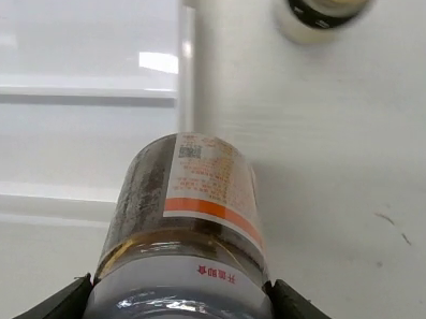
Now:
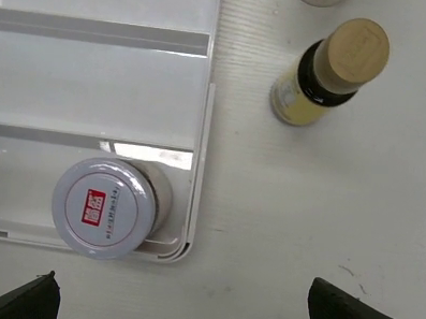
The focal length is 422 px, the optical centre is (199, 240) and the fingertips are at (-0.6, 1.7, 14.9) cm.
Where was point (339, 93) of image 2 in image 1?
[338, 16]
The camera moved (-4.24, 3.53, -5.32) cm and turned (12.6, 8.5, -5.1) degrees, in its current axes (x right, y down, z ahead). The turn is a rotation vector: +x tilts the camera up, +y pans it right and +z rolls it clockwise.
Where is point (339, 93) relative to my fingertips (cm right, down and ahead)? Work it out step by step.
Same point in image 1: (338, 16)
Lens distortion: small
Corrected for the turn = (338, 16) rotated by (-12.6, -8.5, 5.1) degrees = (276, 139)
Shift in x = 276 - 339 = -63 px
Pixels from centre = 276 - 199 = 77 px
Depth = (focal length * move right - pixels from centre * move ahead) / shift = (422 * (-4.24) - 77 * (-5.32)) / (-63) = (-1789.28 - (-409.64)) / (-63) = -1379.64 / (-63) = 21.9 cm
Right of the camera = (x - centre x) * depth / focal length = (339 - 199) * 21.9 / 422 = 7.3 cm
Down from the camera = (y - centre y) * depth / focal length = (93 - 240) * 21.9 / 422 = -7.6 cm
From the fingertips = (right, down, depth) - fingertips = (7.3, -7.6, 21.9) - (-0.6, 1.7, 14.9) = (7.9, -9.3, 7.0) cm
Between the fingers? no
